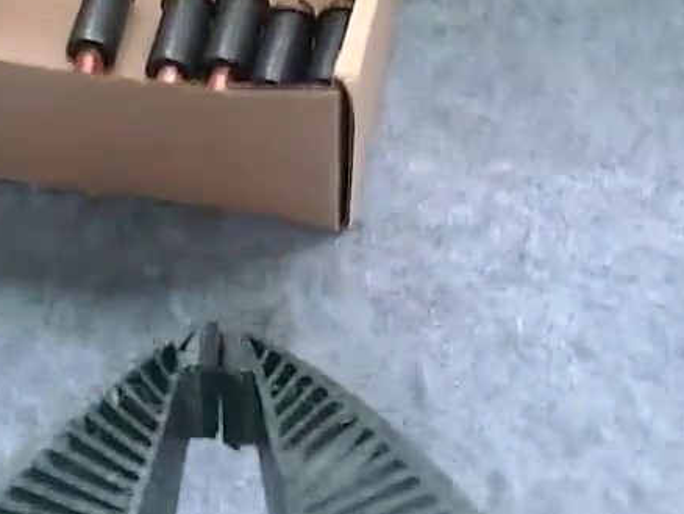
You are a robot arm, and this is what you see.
Is the spot at pixel (598, 85) nearer the camera than the spot at pixel (366, 244) is?
Answer: no
Is the spot at pixel (199, 5) nearer the camera than the spot at pixel (380, 36) is?
Answer: no
I need the actual distance from the spot at pixel (199, 5) to the spot at pixel (533, 260), not the on-screen one. A rough figure will do.
Answer: 0.14 m
what is distance of the spot at pixel (533, 260) to the camera
A rough figure will do.
Answer: 0.21 m
